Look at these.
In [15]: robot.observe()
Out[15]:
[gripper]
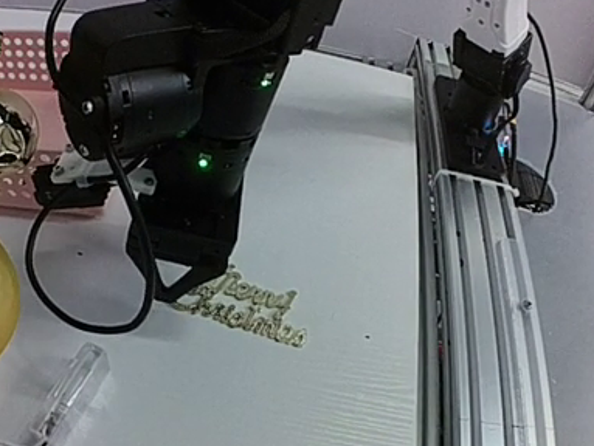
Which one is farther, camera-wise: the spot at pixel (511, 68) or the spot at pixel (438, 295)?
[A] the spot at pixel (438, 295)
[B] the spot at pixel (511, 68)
[B]

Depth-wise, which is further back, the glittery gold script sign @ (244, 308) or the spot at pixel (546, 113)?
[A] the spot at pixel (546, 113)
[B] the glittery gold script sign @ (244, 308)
[A]

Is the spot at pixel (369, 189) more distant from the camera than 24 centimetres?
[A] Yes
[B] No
[A]

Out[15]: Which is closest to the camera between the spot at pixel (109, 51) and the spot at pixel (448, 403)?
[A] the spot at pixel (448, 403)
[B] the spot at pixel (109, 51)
[B]

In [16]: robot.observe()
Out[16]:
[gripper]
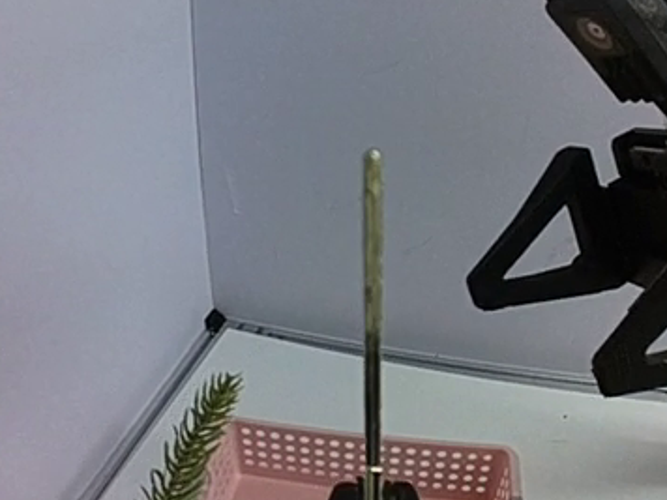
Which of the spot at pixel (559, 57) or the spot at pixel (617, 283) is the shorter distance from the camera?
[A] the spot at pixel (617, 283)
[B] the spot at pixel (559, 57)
[A]

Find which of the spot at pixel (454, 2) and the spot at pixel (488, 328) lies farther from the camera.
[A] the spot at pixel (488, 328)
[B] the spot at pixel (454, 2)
[A]

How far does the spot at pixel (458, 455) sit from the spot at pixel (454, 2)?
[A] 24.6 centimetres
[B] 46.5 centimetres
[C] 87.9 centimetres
[B]

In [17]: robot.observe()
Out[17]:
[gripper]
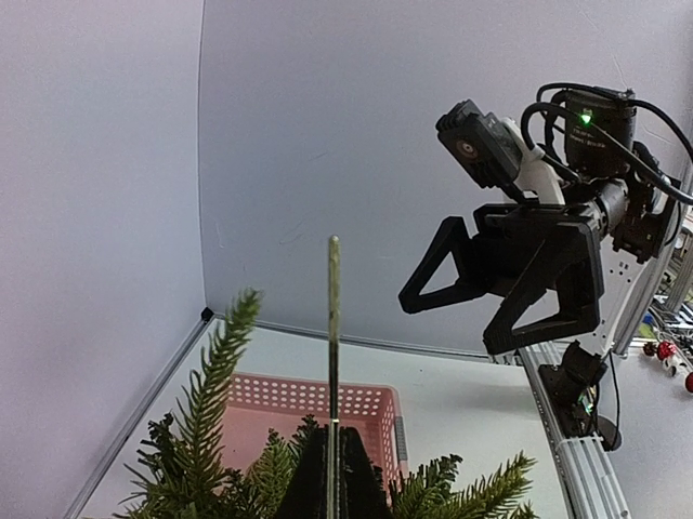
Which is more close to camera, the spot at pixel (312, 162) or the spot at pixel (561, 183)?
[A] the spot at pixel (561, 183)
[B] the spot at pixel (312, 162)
[A]

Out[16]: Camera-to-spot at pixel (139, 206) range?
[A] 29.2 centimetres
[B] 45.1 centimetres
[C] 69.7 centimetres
[C]

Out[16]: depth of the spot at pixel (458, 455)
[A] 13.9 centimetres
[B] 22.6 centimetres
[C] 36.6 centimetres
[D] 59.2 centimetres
[D]

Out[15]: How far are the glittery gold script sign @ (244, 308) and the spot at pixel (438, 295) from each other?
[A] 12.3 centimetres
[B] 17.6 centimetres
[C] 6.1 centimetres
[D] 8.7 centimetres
[B]

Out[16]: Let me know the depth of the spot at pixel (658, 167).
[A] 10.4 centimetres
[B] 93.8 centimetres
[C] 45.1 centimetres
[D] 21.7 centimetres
[D]

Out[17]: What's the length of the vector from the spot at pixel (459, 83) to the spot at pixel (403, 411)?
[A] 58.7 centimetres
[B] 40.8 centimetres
[A]

